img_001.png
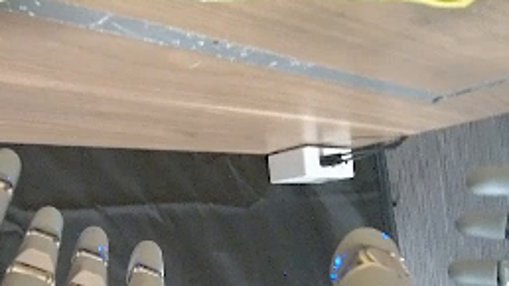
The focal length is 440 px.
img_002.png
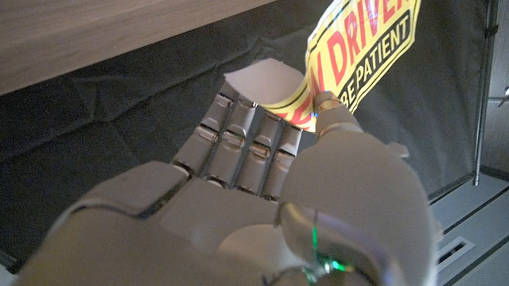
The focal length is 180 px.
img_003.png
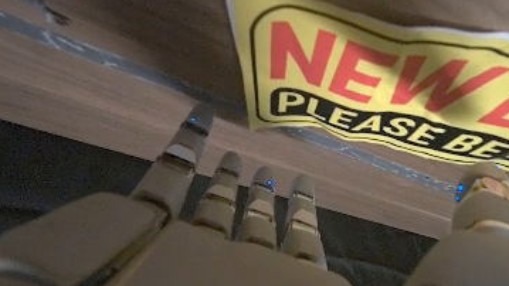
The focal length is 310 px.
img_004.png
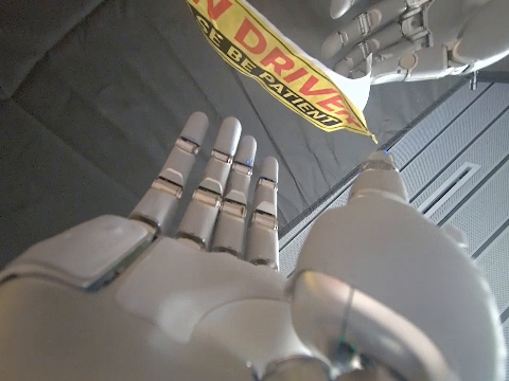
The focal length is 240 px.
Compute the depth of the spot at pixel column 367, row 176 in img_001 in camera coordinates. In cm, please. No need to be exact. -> 98 cm
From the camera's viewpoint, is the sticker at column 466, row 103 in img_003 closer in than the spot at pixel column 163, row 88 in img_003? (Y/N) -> Y
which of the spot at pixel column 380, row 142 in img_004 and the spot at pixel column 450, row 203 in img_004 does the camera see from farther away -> the spot at pixel column 450, row 203 in img_004
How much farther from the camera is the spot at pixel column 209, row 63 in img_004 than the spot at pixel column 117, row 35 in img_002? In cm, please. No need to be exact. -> 27 cm
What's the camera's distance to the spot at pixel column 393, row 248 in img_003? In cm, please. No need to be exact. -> 55 cm
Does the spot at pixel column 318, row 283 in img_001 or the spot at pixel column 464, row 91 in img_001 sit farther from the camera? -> the spot at pixel column 318, row 283 in img_001
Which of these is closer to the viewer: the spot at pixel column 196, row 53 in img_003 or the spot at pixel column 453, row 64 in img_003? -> the spot at pixel column 453, row 64 in img_003
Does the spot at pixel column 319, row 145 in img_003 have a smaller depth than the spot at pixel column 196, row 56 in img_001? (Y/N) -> Y
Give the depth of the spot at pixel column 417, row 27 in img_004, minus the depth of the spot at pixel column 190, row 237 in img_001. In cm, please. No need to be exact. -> -37 cm
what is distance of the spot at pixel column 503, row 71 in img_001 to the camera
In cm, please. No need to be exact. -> 51 cm
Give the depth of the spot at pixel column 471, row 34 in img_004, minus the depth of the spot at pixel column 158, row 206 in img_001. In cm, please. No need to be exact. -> -37 cm
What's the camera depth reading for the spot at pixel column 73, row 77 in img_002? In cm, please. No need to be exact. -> 36 cm
